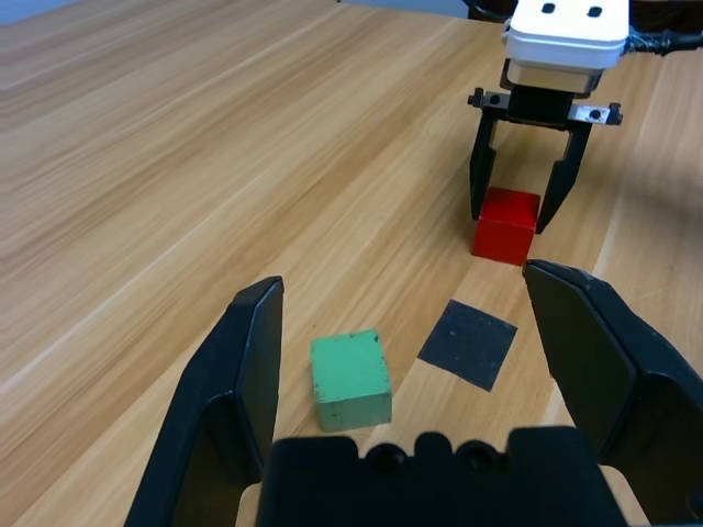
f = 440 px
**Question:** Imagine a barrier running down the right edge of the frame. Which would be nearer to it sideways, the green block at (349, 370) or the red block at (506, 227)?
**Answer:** the red block

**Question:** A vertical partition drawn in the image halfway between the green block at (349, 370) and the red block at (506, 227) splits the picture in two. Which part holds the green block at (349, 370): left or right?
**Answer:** left

